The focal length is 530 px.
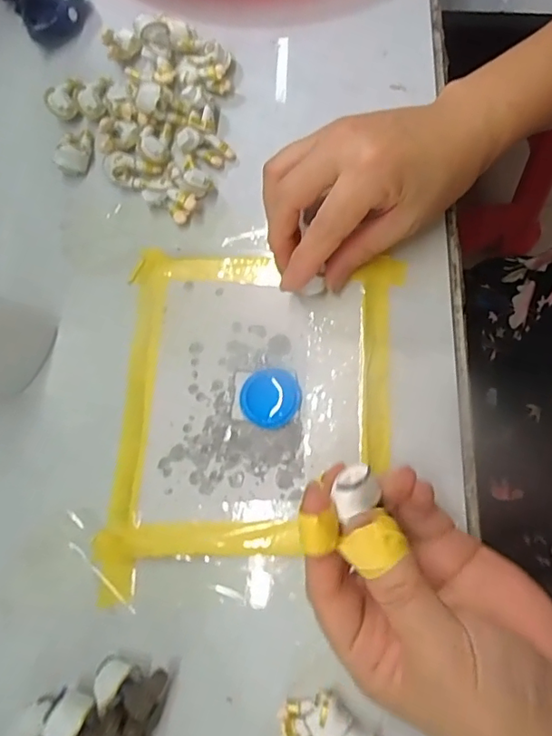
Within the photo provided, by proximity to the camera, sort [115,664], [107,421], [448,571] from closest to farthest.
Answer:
[448,571] → [115,664] → [107,421]

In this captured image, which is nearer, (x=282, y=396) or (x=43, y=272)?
(x=282, y=396)

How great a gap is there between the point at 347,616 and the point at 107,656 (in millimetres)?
112

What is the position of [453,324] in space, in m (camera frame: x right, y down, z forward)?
(0.097, -0.025, 0.281)

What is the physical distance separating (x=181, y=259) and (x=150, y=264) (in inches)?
0.67

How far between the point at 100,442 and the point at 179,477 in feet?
0.151

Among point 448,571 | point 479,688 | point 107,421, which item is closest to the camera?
point 479,688

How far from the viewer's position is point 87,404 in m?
0.300

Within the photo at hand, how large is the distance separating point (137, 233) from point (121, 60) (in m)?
0.118

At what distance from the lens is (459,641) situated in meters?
0.191

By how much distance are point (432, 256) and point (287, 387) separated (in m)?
0.104

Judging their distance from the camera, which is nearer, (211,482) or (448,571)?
(448,571)

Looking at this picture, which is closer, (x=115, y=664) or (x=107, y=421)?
(x=115, y=664)

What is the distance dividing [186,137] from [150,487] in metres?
0.191

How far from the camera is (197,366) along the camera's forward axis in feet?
0.957

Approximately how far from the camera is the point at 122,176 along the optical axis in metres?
0.309

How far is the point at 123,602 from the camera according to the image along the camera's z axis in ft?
0.897

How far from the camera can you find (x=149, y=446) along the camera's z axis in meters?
0.286

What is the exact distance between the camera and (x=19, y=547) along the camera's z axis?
11.34 inches

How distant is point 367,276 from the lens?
277 millimetres

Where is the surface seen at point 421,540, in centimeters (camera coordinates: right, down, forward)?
(6.2, 7.0, 23.1)

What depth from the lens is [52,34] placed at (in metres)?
0.349

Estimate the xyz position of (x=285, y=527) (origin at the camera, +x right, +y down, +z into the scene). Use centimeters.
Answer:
(0.6, 7.2, 26.8)
